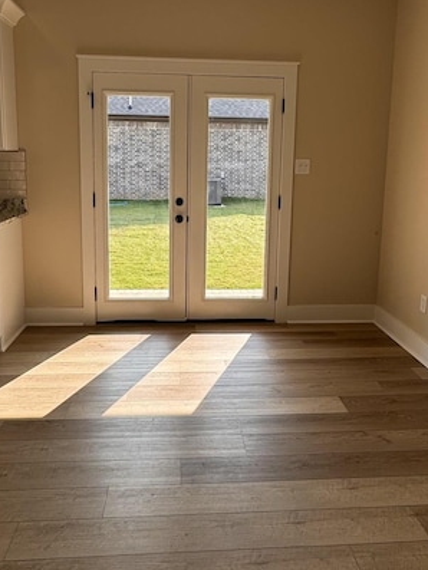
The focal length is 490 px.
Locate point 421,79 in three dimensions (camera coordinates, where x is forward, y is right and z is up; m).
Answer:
(3.41, 1.50, 1.50)

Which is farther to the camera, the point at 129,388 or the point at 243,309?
the point at 243,309

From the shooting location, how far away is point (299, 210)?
407cm

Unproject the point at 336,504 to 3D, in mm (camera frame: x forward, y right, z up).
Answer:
(2153, 506, -883)

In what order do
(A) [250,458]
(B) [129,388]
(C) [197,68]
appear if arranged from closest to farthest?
(A) [250,458] < (B) [129,388] < (C) [197,68]

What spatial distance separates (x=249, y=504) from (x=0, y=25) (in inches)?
131

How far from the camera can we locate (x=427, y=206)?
342 cm

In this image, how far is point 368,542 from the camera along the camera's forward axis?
197 centimetres

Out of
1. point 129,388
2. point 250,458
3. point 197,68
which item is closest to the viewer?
point 250,458

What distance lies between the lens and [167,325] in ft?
13.7

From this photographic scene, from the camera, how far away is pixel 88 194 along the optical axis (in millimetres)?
3875

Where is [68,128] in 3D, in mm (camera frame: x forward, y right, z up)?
(3735, -1137, 1241)

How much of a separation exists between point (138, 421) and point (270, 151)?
2.32 m

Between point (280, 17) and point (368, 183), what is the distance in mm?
1513

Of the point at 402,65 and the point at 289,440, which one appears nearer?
the point at 289,440

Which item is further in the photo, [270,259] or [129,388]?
[270,259]

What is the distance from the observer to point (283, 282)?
4.21m

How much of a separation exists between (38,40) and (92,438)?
2878 millimetres

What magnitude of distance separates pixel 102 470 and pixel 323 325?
245 centimetres

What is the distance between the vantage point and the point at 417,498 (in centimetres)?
219

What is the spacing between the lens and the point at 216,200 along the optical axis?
3970 mm

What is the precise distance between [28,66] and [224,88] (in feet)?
4.96

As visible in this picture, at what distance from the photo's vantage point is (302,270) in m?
4.22
